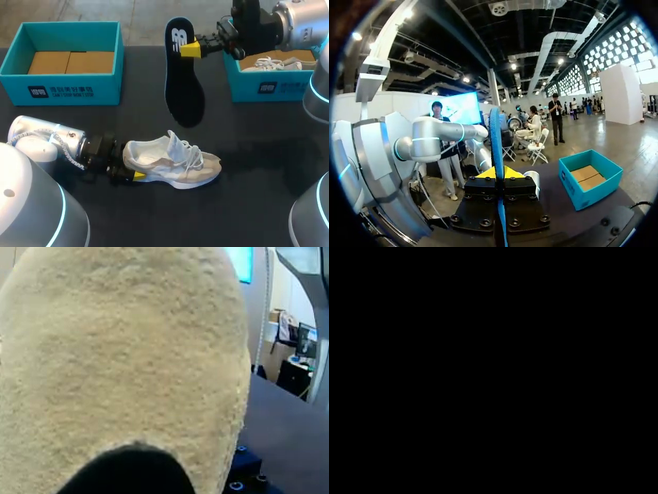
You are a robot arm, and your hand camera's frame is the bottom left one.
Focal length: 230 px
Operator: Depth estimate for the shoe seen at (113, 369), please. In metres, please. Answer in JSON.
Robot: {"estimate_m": 0.046}
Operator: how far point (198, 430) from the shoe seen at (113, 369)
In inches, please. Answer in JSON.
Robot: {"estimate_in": 1.0}
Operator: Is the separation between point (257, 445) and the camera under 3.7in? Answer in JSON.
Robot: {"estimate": false}
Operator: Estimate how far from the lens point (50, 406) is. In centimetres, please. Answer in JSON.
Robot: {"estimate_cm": 4.2}
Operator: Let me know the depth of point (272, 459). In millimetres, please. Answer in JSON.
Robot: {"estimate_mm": 177}
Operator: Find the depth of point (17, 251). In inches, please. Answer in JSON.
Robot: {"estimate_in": 67.9}
